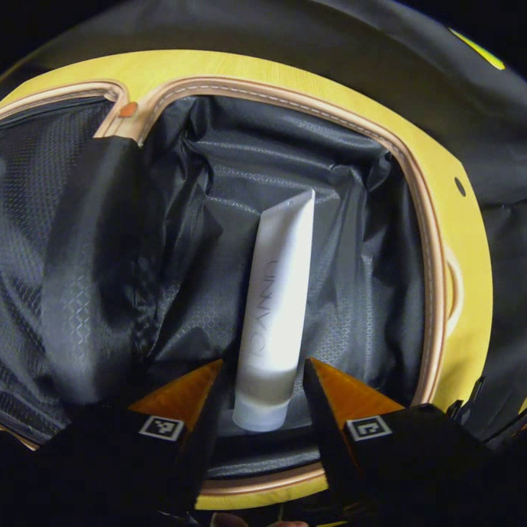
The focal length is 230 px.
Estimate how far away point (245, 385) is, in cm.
11.9
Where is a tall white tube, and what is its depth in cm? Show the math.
Location: (277, 293)
Opposite edges: (246, 305), (304, 313)
Apparent size = √((304 - 246)² + (313 - 305)²) = 59 px
Physical size ≈ 3.4 cm
Distance from the camera = focal length · physical size / apparent size = 230 · 3.4 / 59 = 13.3 cm
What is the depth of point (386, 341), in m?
0.173
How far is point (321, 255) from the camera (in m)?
0.181
